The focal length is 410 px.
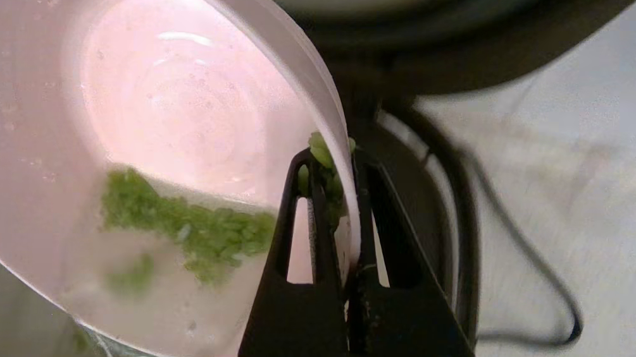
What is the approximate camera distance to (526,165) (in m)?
0.392

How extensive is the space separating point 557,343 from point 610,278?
8.8 cm

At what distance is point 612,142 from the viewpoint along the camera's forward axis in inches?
14.24

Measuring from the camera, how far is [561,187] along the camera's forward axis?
1.313 feet

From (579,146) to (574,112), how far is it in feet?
0.135

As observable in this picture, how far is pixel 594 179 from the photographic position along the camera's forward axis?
38.9 centimetres

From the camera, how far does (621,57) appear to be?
304 mm

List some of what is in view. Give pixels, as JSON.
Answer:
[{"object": "pinkish-white bowl", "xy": [99, 139]}]

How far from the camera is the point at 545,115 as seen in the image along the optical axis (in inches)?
14.02

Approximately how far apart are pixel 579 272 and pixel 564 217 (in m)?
0.054

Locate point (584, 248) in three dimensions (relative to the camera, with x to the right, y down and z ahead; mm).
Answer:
(246, 65, 387)

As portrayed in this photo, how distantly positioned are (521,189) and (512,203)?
1.6cm

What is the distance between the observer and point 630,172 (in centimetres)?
37.8

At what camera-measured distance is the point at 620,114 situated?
0.341 metres

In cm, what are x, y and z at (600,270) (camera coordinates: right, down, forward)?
(25.5, 8.3, 37.7)
